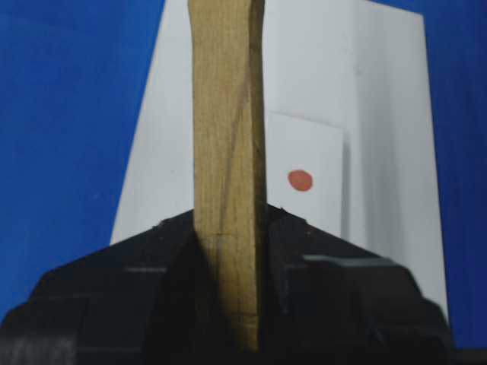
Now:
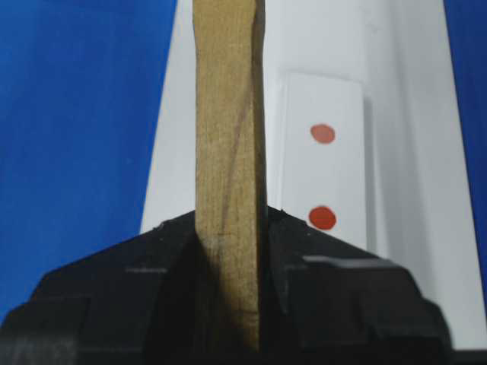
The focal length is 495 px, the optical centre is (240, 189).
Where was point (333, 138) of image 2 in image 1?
[310, 186]
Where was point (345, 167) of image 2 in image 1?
[322, 217]
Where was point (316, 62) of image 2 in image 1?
[297, 103]
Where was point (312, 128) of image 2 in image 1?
[290, 174]
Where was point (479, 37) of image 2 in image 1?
[460, 89]
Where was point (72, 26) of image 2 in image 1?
[46, 46]
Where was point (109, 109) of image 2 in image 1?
[79, 138]
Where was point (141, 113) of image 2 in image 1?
[113, 145]
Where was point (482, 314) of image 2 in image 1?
out of view
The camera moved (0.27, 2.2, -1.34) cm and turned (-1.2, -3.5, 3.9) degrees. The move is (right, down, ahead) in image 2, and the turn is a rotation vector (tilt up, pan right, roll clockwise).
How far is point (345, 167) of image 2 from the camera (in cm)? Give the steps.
Same point in image 1: (322, 217)
Lens distortion: small
Without the rotation = (322, 217) rotated by (1.2, 3.5, -3.9) degrees = (355, 200)
Shift in y = 200 - 167 = 33 px
Pixels from centre = 200 - 189 = 11 px
Depth = (focal length × move down - pixels from centre × move ahead) / shift = (495 × 2.2 - 11 × (-1.34)) / 33 = (1089 - (-14.74)) / 33 = 1103.74 / 33 = 33.4 cm
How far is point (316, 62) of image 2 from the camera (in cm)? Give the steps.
Same point in image 1: (297, 103)
Lens distortion: small
Without the rotation = (297, 103) rotated by (1.2, 3.5, -3.9) degrees = (322, 87)
Shift in y = 87 - 62 = 25 px
Pixels from centre = 87 - 189 = -102 px
Depth = (focal length × move down - pixels from centre × move ahead) / shift = (495 × 2.2 - (-102) × (-1.34)) / 25 = (1089 - 136.68) / 25 = 952.32 / 25 = 38.1 cm
